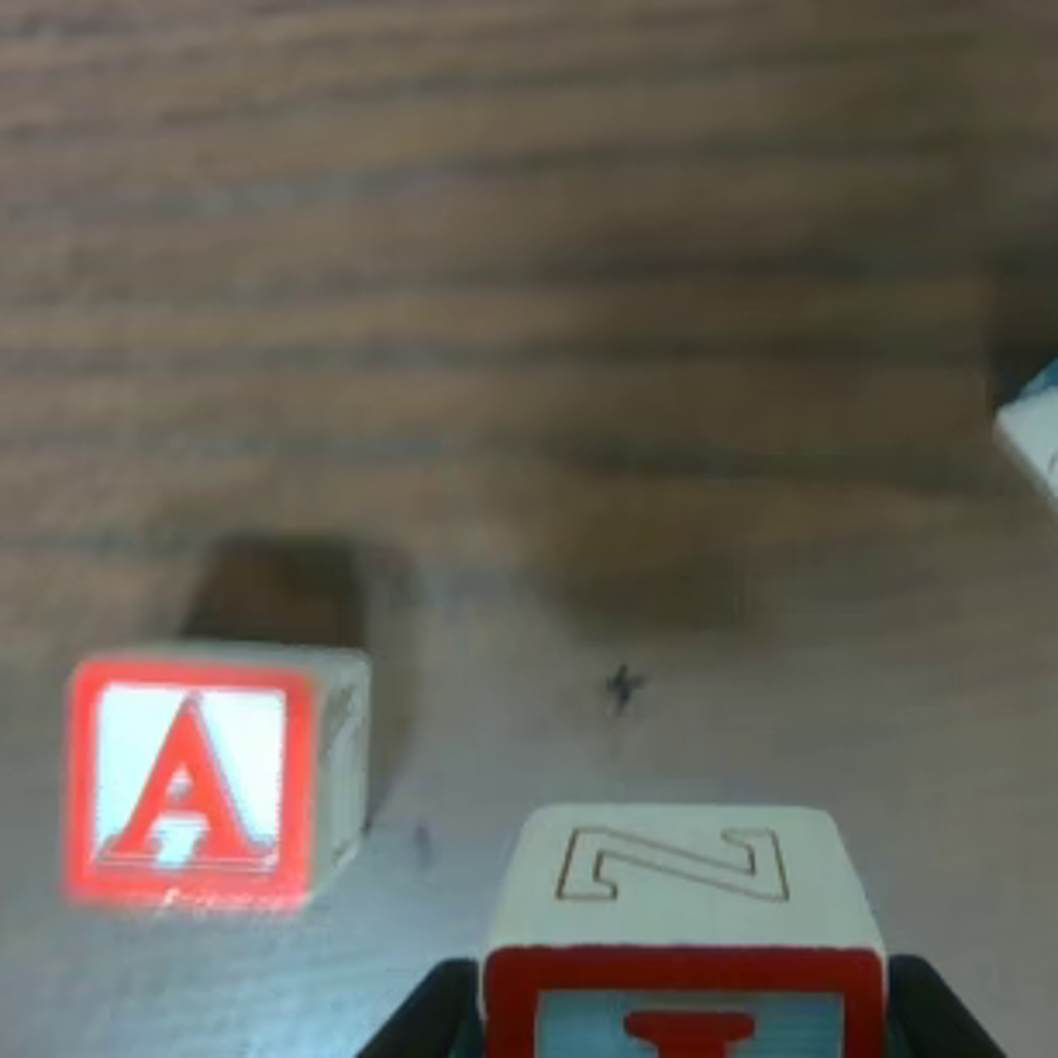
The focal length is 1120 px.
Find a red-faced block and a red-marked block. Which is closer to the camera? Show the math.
Red-faced block: at (687, 949), depth ≈ 8.2 cm
Red-marked block: at (222, 725), depth ≈ 13.6 cm
Comparison: 8.2 < 13.6
Closer: red-faced block
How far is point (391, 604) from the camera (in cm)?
16.6
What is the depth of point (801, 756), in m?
0.170
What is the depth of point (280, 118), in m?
0.163
